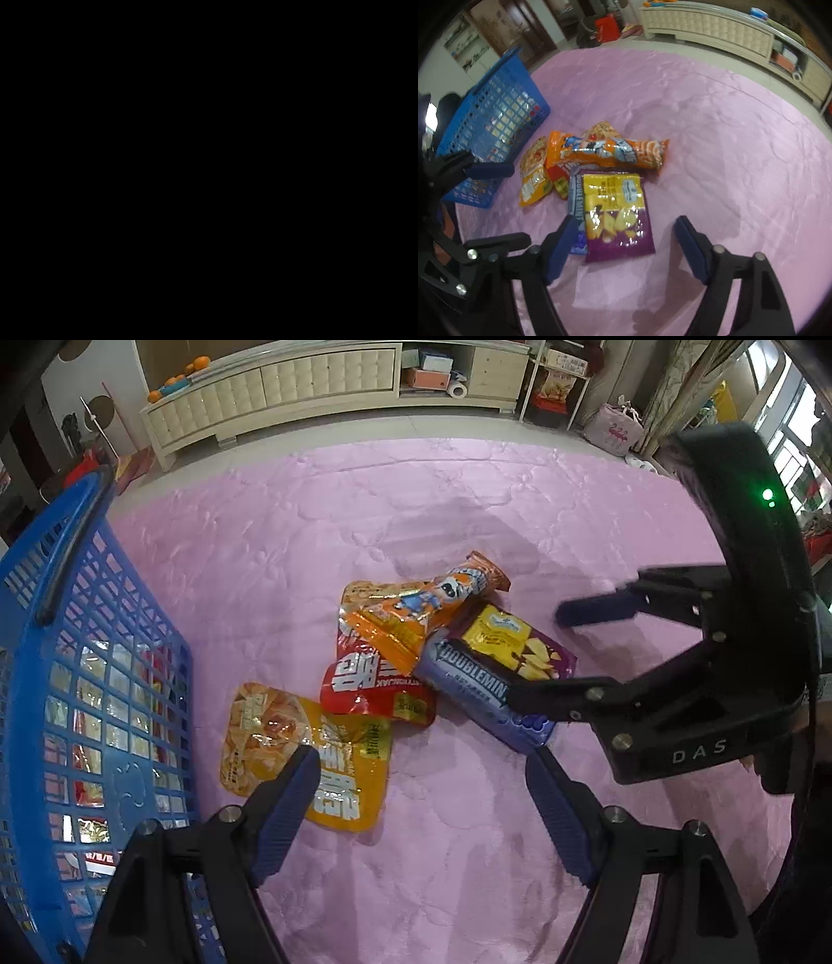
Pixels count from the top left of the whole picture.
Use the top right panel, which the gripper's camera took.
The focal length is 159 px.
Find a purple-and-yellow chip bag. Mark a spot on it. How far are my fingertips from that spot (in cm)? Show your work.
Where the fingertips would meet: pixel (627, 218), depth ≈ 12.9 cm
Purple-and-yellow chip bag: pixel (617, 214), depth ≈ 12.9 cm
Forward = object depth - fingertip depth = 12.9 - 12.9 = 0.0 cm
Right of the fingertips ≈ -0.8 cm
Down from the fingertips ≈ -0.4 cm
Distance = √(forward² + right² + down²) = √(0.0² + (-0.8)² + (-0.4)²) = 0.9 cm
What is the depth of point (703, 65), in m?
0.197
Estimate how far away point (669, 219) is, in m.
0.134
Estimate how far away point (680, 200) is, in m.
0.138
